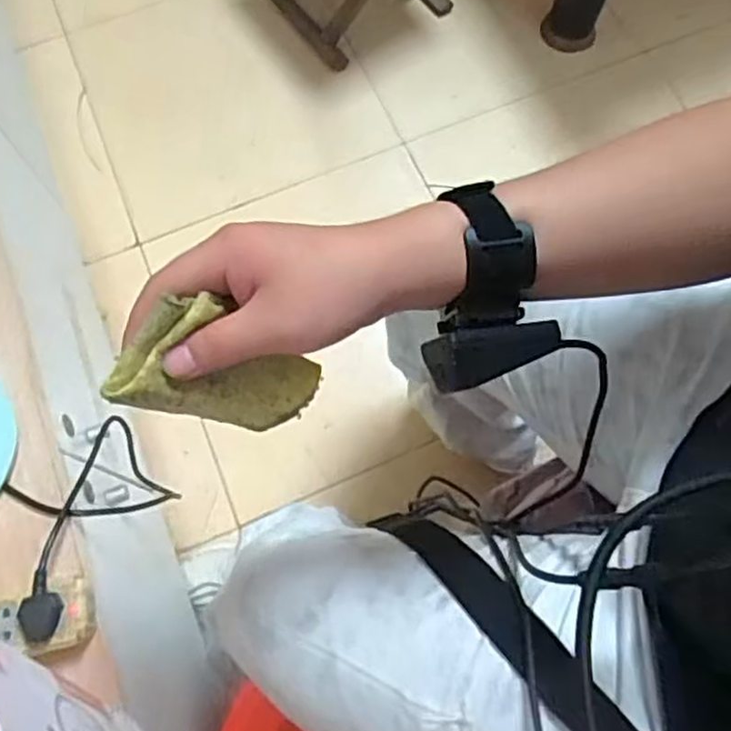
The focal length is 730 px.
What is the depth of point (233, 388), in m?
0.347
